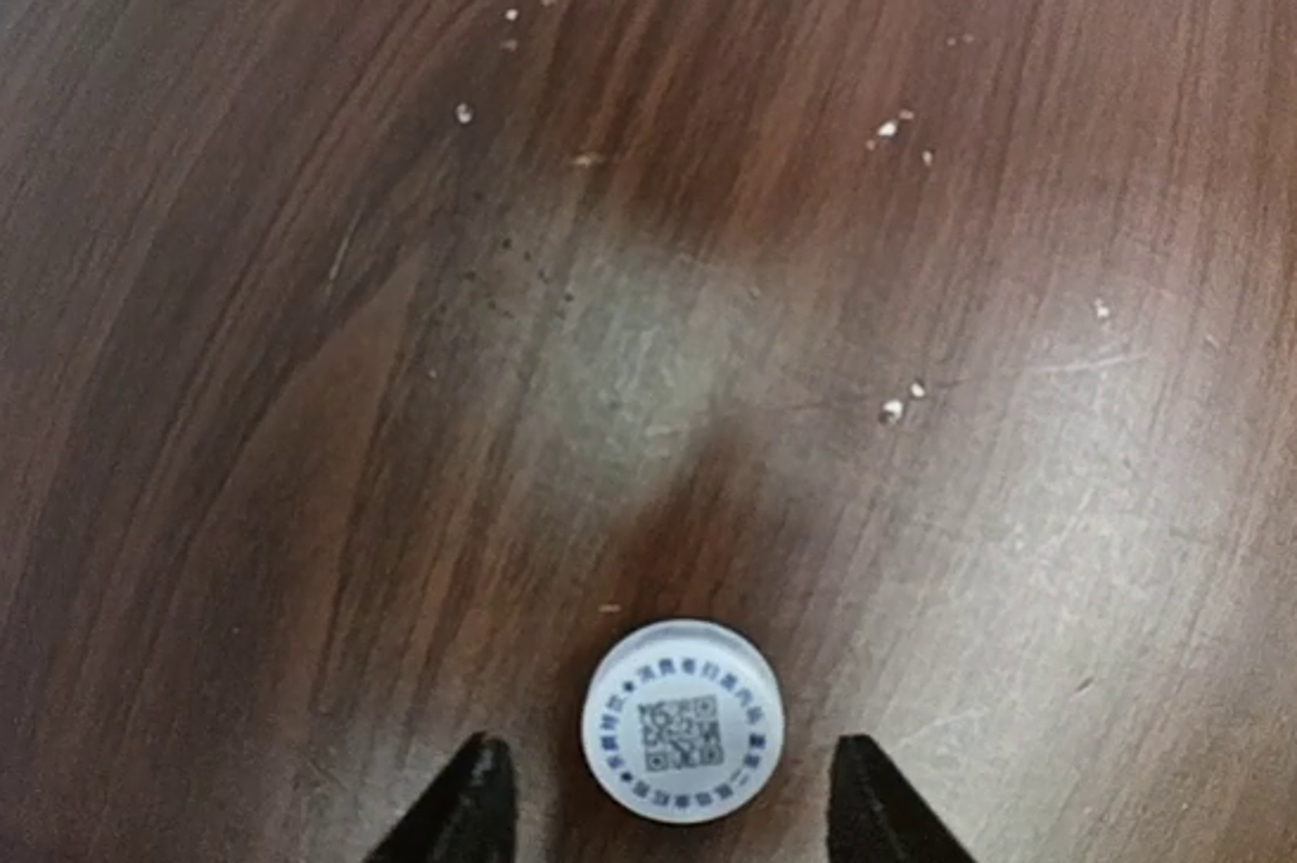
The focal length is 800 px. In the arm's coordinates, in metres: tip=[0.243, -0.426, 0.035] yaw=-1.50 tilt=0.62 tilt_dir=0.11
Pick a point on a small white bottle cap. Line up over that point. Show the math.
Small white bottle cap: at (681, 726)
Where the gripper would land: (675, 742)
Offset right in the image: about 0.001 m
Offset up in the image: about 0.003 m
Image right, in the arm's axes = (cos(yaw), sin(yaw)) = (cos(-1.50), sin(-1.50)) = (0.071, -0.997)
Image up, in the arm's axes = (-sin(yaw), cos(yaw)) = (0.997, 0.071)
Move = offset right * image right + offset up * image up = 0.001 * (0.071, -0.997) + 0.003 * (0.997, 0.071) = (0.003, -0.001) m
Target = tip + move = (0.243, -0.426) + (0.003, -0.001) = (0.246, -0.427) m
Length of the move = sqrt(0.003^2 + (-0.001)^2) = 0.003 m
Already lined up (within 0.02 m)? 0.003 < 0.02, so yes
